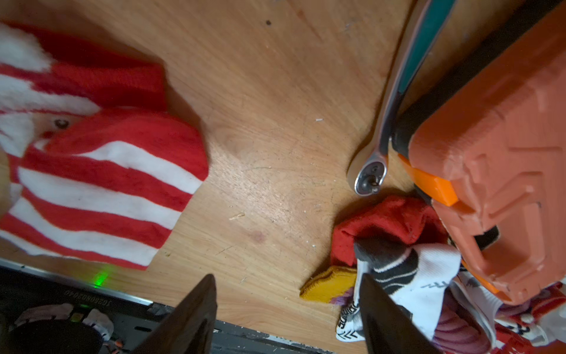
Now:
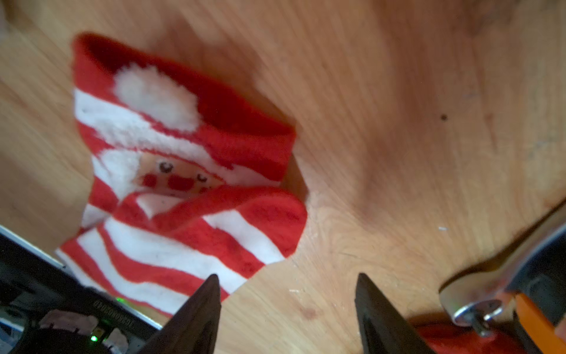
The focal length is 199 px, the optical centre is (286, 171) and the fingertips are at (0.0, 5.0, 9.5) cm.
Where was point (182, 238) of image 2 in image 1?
[100, 183]
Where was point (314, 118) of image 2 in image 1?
[171, 51]
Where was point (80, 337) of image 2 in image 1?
[59, 322]
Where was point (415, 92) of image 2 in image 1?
[236, 7]
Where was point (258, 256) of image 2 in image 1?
[181, 188]
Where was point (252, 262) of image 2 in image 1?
[179, 195]
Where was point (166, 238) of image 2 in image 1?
[83, 183]
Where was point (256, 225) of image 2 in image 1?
[162, 156]
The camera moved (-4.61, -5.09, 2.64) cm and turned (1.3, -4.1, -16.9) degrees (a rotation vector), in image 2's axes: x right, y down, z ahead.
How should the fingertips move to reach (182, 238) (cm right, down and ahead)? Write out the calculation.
Match in image 1: (100, 183)
Lens distortion: small
Corrected for the turn = (100, 183) rotated by (-1.3, 4.1, 16.9) degrees = (129, 137)
Disparity in y = 137 - 238 = -101 px
Pixels from centre = 137 - 171 = -34 px
Depth = (focal length * move down - pixels from centre * move ahead) / disparity = (199 * (-5.09) - (-34) * 2.64) / (-101) = (-1012.91 - (-89.76)) / (-101) = -923.15 / (-101) = 9.1 cm
Right of the camera ≈ -4.8 cm
Down from the camera ≈ 2.9 cm
Offset = (right, down, depth) - fingertips = (-4.8, 2.9, 9.1) - (0.0, 5.0, 9.5) = (-4.8, -2.1, -0.4) cm
Would closing now pinch that exact spot? no
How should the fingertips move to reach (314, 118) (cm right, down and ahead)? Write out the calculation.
Match in image 1: (171, 51)
Lens distortion: small
Corrected for the turn = (171, 51) rotated by (-1.3, 4.1, 16.9) degrees = (227, 36)
Disparity in x = 227 - 314 = -87 px
Pixels from centre = 227 - 286 = -59 px
Depth = (focal length * move right - pixels from centre * move ahead) / disparity = (199 * (-4.61) - (-59) * 2.64) / (-87) = (-917.39 - (-155.76)) / (-87) = -761.63 / (-87) = 8.8 cm
Right of the camera = (x - centre x) * depth / focal length = (314 - 286) * 8.8 / 199 = 1.2 cm
Down from the camera = (y - centre y) * depth / focal length = (118 - 171) * 8.8 / 199 = -2.3 cm
Offset = (right, down, depth) - fingertips = (1.2, -2.3, 8.8) - (0.0, 5.0, 9.5) = (1.2, -7.3, -0.7) cm
Would closing now pinch that exact spot? no
